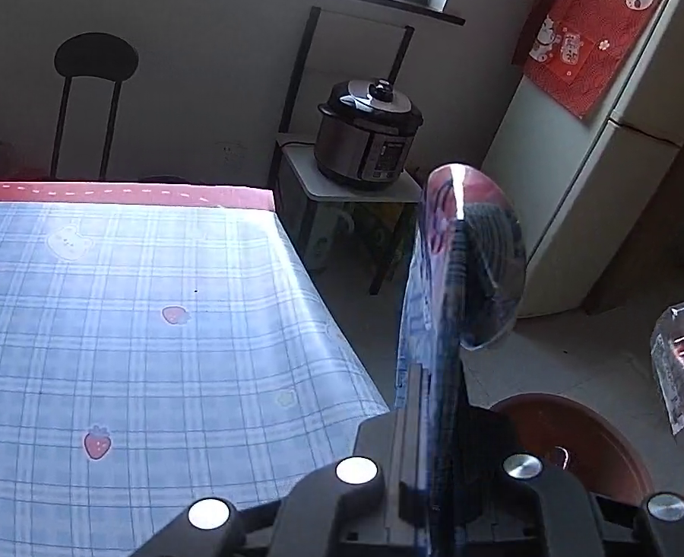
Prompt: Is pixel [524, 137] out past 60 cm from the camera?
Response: yes

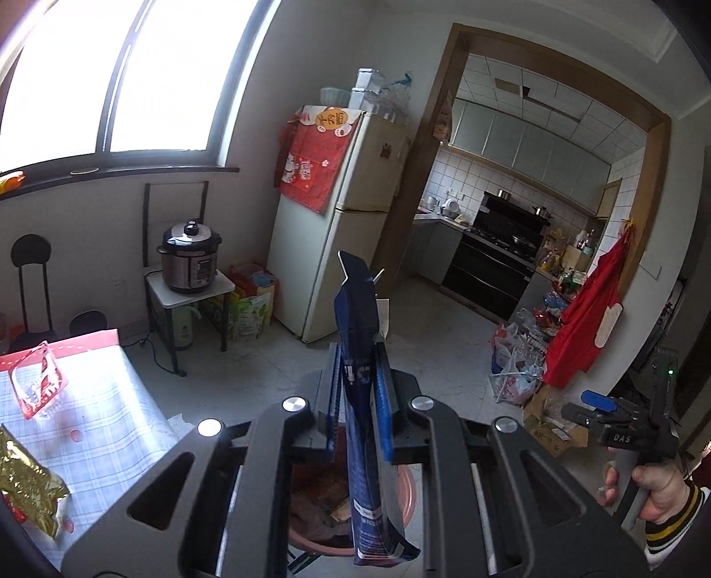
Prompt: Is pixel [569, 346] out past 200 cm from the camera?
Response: no

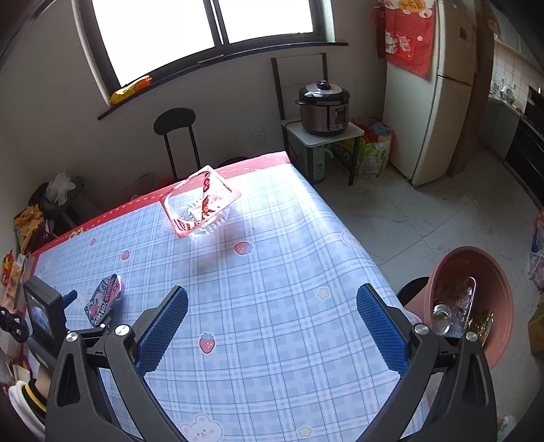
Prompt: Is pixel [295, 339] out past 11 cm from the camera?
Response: yes

